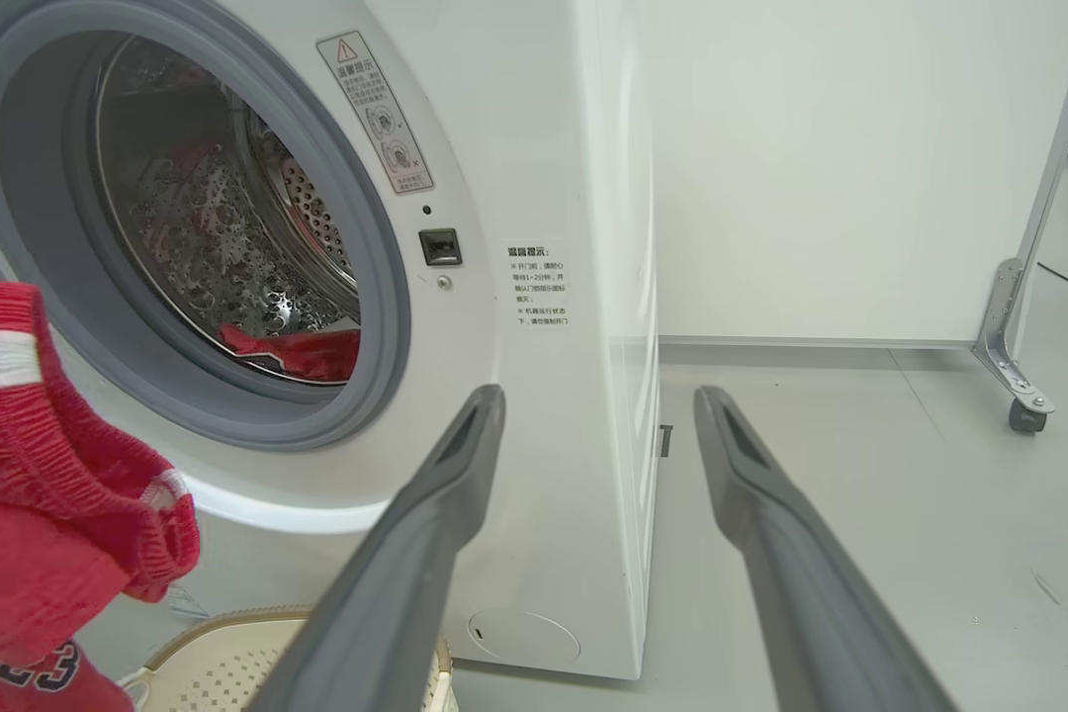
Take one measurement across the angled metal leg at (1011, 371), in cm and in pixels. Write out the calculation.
Actual size ≈ 24.0 cm
Opposite edges: (993, 283), (1024, 430)
Size in pixels = √((1024 − 993)² + (430 − 283)²) = 150 px
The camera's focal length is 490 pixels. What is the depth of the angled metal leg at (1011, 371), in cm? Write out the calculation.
Depth = focal length × actual size ÷ size in pixels = 490 × 24.0 ÷ 150 = 78.4 cm
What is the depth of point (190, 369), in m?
0.42
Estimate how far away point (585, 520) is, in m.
0.36
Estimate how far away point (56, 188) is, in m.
0.34
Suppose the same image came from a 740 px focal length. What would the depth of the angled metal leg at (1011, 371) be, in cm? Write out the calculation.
Depth = focal length × actual size ÷ size in pixels = 740 × 24.0 ÷ 150 = 118.4 cm
